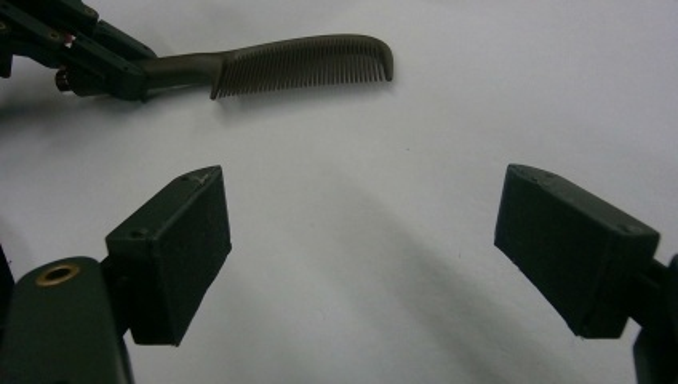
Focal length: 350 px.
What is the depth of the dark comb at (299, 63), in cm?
22.1
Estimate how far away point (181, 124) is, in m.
0.220
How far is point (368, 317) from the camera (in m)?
0.137
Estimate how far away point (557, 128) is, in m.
0.163
